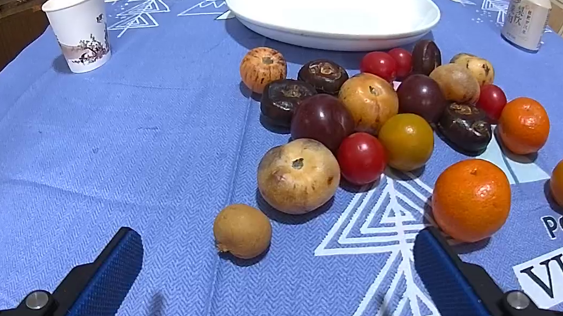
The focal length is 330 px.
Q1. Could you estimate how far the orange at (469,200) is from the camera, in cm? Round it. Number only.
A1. 14

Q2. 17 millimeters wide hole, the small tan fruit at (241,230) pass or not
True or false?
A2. false

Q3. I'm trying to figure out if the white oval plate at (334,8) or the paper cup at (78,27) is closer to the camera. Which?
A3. paper cup

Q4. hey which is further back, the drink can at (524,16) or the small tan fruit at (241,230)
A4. drink can

